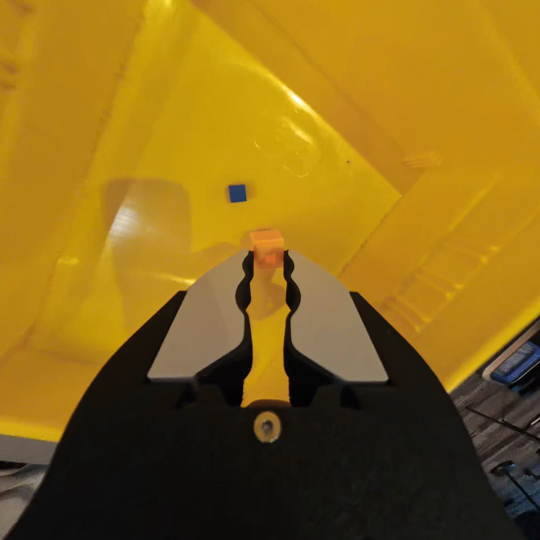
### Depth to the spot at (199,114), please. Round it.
13 cm.

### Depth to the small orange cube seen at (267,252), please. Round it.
14 cm.

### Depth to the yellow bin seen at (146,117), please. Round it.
13 cm.

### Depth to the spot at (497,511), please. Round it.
4 cm.

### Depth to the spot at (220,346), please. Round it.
7 cm.

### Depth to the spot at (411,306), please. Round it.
13 cm.

